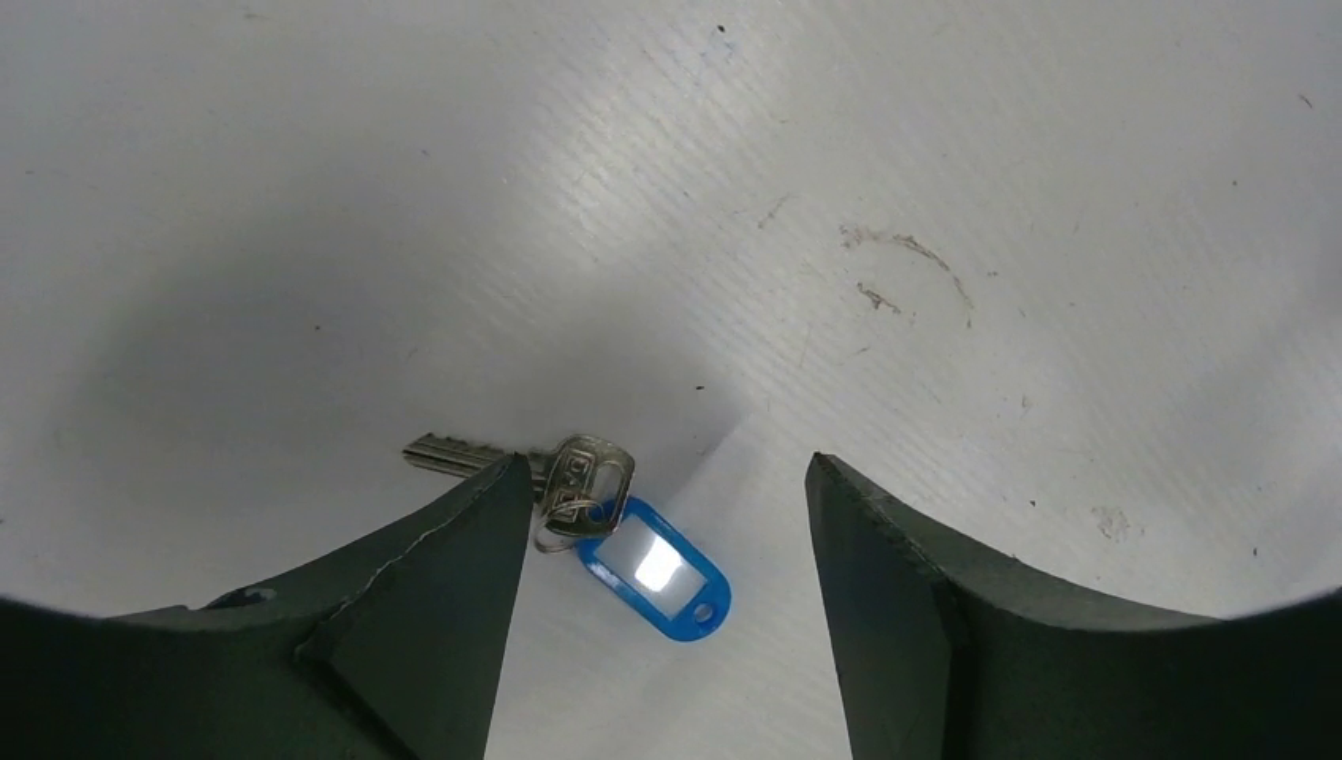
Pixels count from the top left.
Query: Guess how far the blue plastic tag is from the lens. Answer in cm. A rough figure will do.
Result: 18 centimetres
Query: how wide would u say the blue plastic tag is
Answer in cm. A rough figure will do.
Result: 2 centimetres
